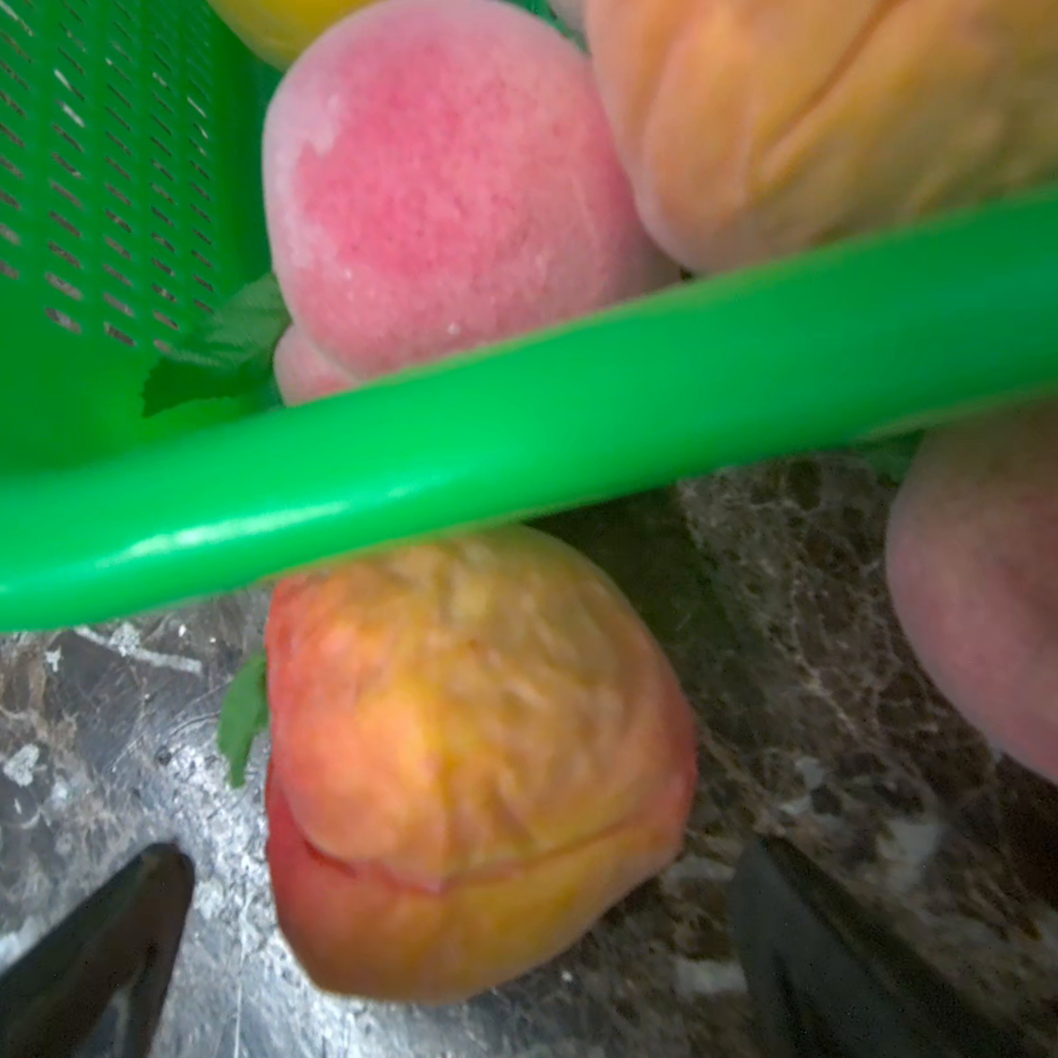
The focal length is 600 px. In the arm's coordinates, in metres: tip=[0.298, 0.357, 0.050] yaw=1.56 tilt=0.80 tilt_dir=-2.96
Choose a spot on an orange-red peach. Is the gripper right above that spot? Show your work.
Orange-red peach: at (474, 766)
Going straight down, the gripper lands at: (468, 870)
Error right in the image ≈ 0.006 m
Error up in the image ≈ 0.015 m
Image right, in the arm's axes = (cos(yaw), sin(yaw)) = (cos(1.56), sin(1.56)) = (0.011, 1.000)
Image up, in the arm's axes = (-sin(yaw), cos(yaw)) = (-1.000, 0.011)
Move = error right · image right + error up · image up = 0.006 · (0.011, 1.000) + 0.015 · (-1.000, 0.011) = (-0.015, 0.006) m
New position = tip + move = (0.298, 0.357) + (-0.015, 0.006) = (0.283, 0.363) m
Length of the move = √((-0.015)² + 0.006²) = 0.016 m
Lined up (within 0.02 m)? 0.016 < 0.02, so yes
